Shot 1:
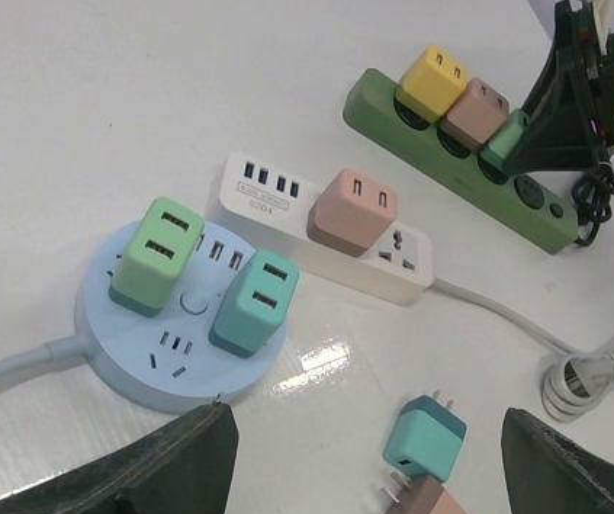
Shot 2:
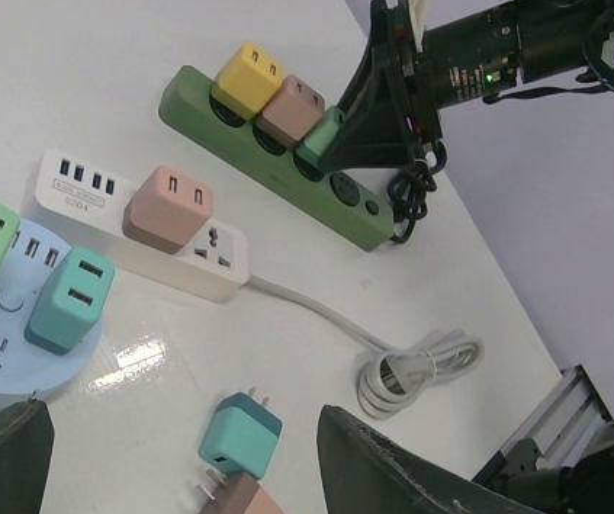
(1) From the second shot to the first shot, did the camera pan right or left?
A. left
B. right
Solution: A
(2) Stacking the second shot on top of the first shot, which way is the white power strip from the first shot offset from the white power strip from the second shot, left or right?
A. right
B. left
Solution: A
